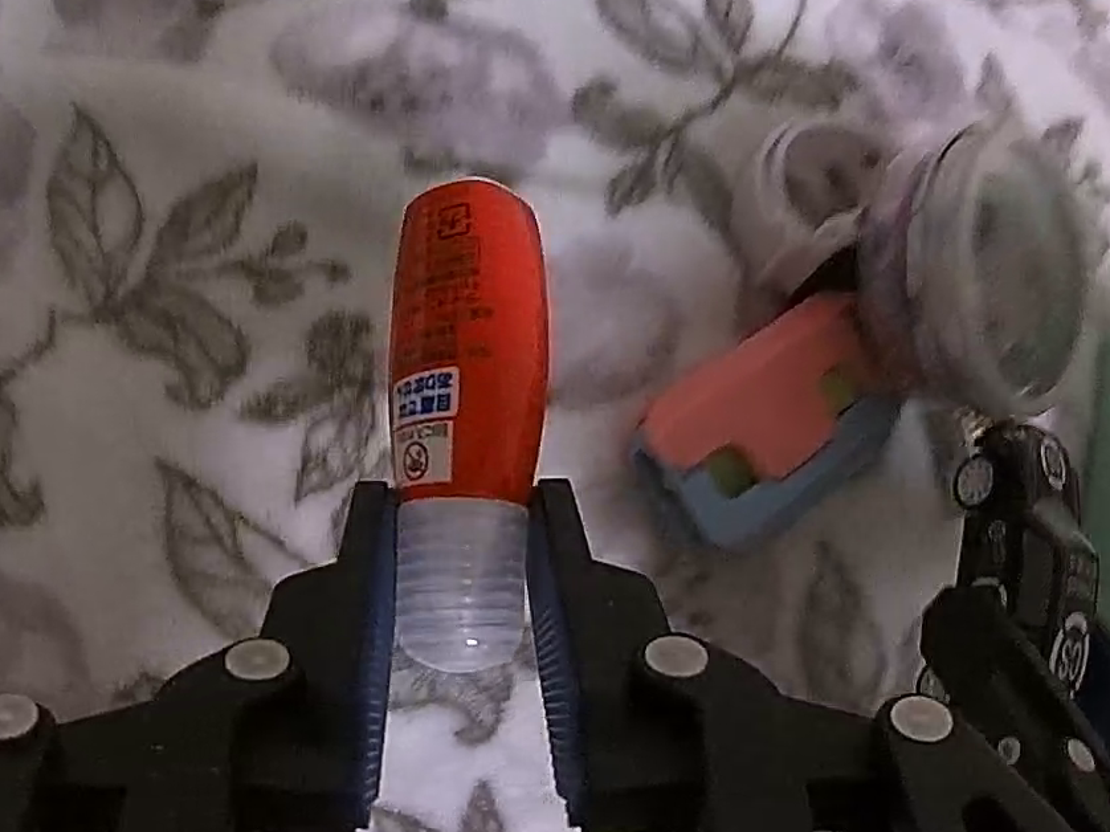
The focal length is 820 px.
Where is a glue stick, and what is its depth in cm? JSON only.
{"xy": [466, 315], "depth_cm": 12.0}
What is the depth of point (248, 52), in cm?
20.9
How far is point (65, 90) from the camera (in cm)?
19.1
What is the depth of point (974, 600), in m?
0.124
